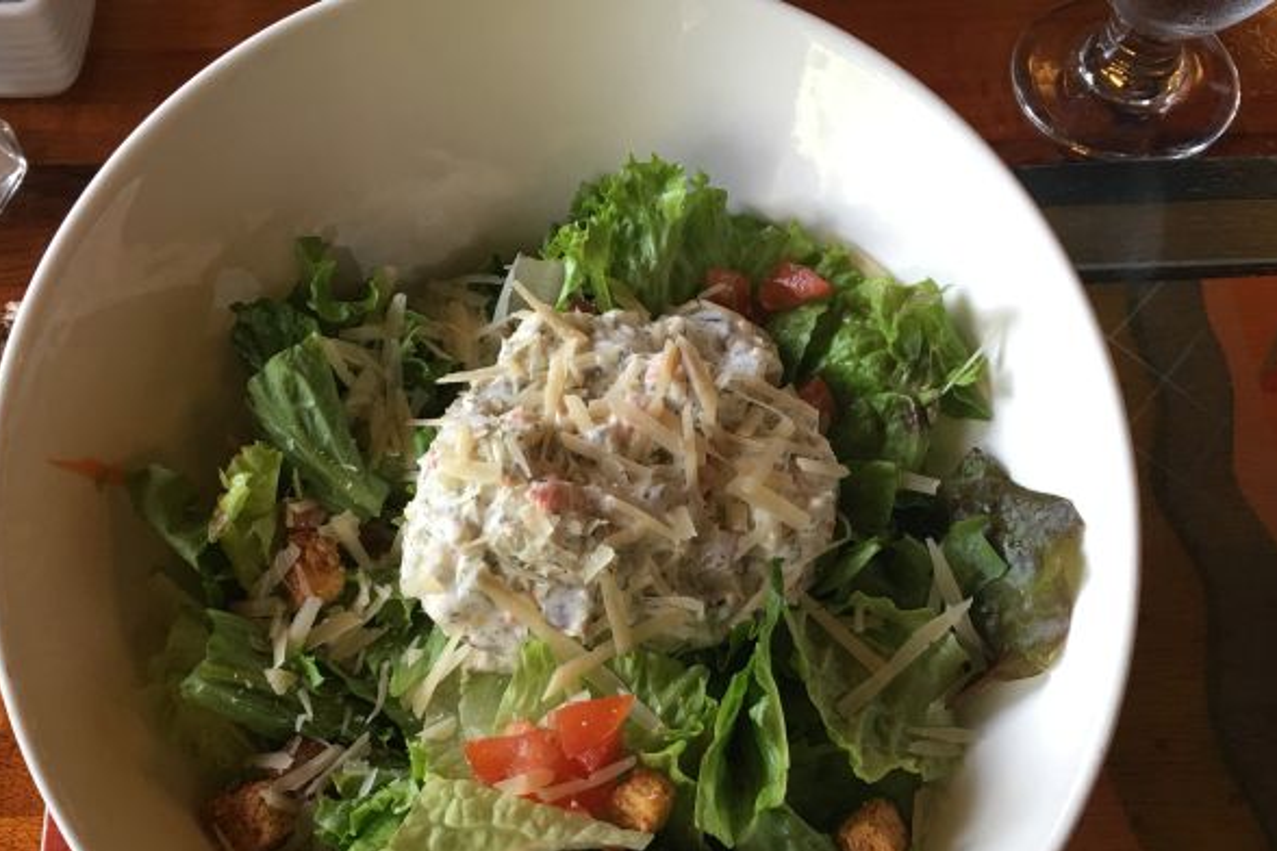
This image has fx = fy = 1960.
Quick check: width of the shredded parmesan cheese @ x=904, y=656, in millimeters?
5 mm.
If I drew a straight line from the shredded parmesan cheese @ x=904, y=656 to the green lettuce @ x=748, y=739, how long would it be?
[1] 43 mm [2] 27 mm
[1] 43 mm
What gripper opening do I need for the creamy salad mixture @ x=615, y=487?
[1] 150 mm [2] 102 mm
[2] 102 mm
What depth does the camera see the shredded parmesan cheese @ x=904, y=656 at?
[1] 2193 mm [2] 212 mm [3] 1007 mm [4] 462 mm
[4] 462 mm
The shredded parmesan cheese @ x=904, y=656: how long?
[1] 9 mm [2] 19 mm [3] 39 mm
[3] 39 mm
What is the distance between the camera and the creamy salad mixture @ x=615, y=487?
[1] 997 mm [2] 4793 mm [3] 455 mm [4] 2186 mm
[3] 455 mm
What distance is the green lettuce @ x=748, y=739 from the camera at?
[1] 911 mm [2] 454 mm
[2] 454 mm
